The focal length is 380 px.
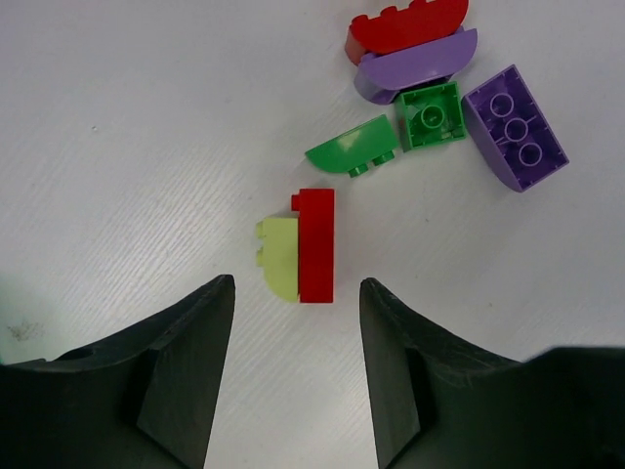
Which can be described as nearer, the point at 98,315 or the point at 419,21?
the point at 419,21

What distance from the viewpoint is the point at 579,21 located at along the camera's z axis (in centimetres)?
22.3

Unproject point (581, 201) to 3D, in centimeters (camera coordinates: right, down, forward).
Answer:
(17.0, -2.4, 23.6)

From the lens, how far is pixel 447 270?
0.242 metres

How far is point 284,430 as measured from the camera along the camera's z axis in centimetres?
25.6

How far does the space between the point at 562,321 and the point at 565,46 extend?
17.0 centimetres

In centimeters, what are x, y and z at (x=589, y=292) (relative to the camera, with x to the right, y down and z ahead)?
(18.0, 3.3, 24.3)

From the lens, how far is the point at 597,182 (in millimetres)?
234

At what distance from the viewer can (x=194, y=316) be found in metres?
0.101

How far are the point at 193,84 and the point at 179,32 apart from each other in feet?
0.102

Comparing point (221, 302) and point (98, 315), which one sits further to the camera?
point (98, 315)

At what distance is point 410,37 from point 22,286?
0.279m

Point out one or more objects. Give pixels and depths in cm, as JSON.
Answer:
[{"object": "purple brick", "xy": [514, 127], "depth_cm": 21.6}, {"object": "lime brick", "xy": [280, 259], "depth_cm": 21.0}, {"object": "green square brick", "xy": [434, 115], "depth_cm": 21.6}, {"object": "green curved brick", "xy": [354, 154], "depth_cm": 20.4}, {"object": "red brick", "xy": [315, 244], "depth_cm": 20.9}]

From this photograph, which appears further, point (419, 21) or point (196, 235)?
point (196, 235)

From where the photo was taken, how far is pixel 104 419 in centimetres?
5.9

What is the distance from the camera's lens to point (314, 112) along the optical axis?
23.1cm

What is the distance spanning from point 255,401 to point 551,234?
0.219 m

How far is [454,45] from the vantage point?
19.6cm
